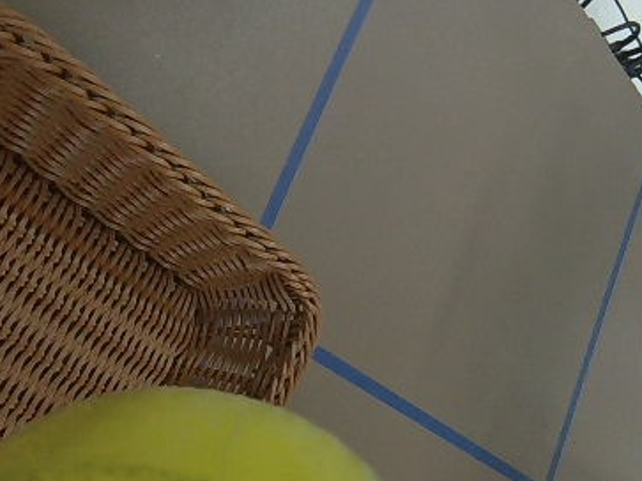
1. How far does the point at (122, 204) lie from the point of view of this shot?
Relative to the camera, the point at (122, 204) sits at a depth of 41.6 centimetres.
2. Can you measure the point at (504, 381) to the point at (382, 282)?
The 3D distance between the point at (504, 381) and the point at (382, 282) comes to 17.2 centimetres.
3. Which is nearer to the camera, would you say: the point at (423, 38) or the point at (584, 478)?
Comparing the point at (423, 38) with the point at (584, 478), the nearer to the camera is the point at (423, 38).
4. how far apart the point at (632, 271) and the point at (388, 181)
The distance separating the point at (632, 271) and the point at (388, 181) is roughly 36.2 centimetres.
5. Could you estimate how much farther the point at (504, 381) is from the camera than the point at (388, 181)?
Seen from the camera, the point at (504, 381) lies further off than the point at (388, 181) by about 10.0 centimetres.
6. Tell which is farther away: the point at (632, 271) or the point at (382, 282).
Depth comparison of the point at (632, 271) and the point at (382, 282): the farther is the point at (632, 271).
